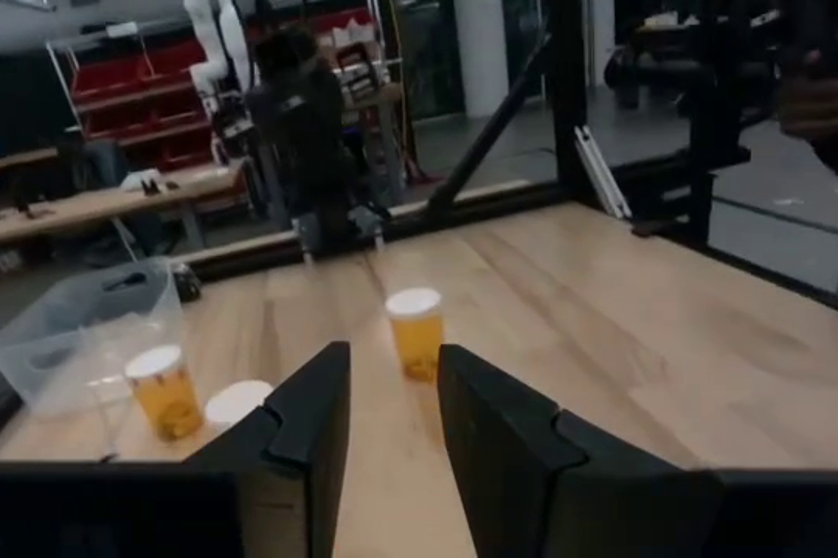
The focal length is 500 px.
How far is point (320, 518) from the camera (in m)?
0.072
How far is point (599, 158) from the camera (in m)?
0.745
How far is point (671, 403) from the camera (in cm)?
34.0
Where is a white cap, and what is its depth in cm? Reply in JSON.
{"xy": [413, 304], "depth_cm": 40.1}
